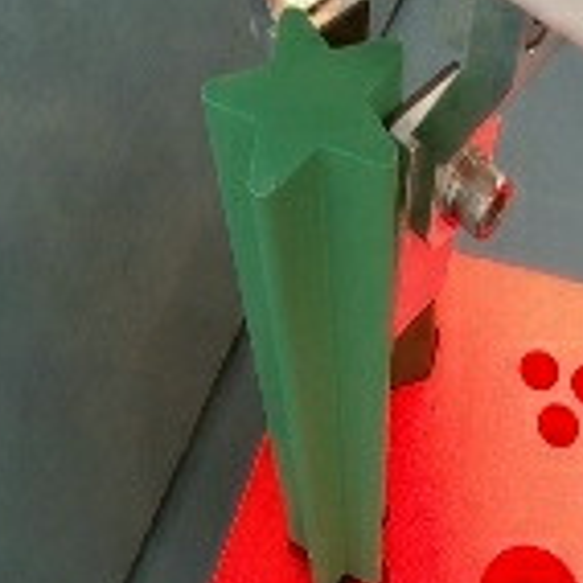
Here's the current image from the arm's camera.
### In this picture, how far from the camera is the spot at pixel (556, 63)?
41.9 centimetres.

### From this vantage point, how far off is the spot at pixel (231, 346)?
34.0 centimetres.

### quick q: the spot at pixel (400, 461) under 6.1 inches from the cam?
No.

